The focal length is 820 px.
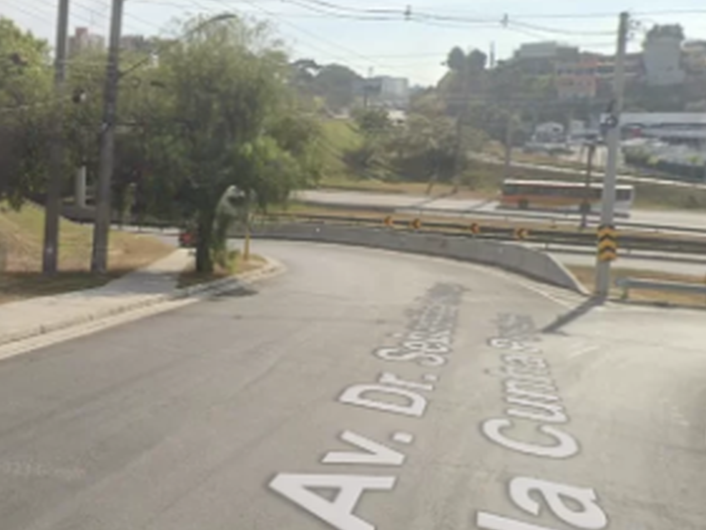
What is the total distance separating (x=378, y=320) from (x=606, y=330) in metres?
5.44

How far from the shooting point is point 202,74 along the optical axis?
24.3 m

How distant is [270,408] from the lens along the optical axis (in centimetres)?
904

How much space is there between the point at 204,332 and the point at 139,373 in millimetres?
3875

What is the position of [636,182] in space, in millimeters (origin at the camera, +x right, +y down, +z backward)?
(26708, -7862, -76069)

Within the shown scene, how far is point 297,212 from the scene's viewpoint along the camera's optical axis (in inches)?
2293

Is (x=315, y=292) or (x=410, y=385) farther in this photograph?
(x=315, y=292)

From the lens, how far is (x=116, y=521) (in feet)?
18.5

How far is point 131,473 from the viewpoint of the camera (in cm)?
666

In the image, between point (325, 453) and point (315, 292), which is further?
point (315, 292)

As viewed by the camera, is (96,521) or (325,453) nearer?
(96,521)

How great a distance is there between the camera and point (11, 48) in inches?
1151

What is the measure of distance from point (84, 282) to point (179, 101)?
6.42 meters

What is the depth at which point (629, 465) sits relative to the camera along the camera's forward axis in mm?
7835

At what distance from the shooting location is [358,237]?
45455 millimetres

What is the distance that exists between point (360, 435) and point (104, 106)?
19054 mm

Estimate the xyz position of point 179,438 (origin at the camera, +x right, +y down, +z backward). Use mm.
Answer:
(-1593, 1590, -7737)

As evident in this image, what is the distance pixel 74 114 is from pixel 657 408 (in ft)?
69.1

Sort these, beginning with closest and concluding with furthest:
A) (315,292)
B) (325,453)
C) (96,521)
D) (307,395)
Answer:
(96,521), (325,453), (307,395), (315,292)

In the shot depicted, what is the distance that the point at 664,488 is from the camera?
7.25 m

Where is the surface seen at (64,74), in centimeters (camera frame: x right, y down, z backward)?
(-839, -560, -2398)

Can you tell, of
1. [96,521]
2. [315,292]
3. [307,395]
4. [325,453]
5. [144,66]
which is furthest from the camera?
[144,66]

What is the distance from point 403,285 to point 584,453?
17013 millimetres
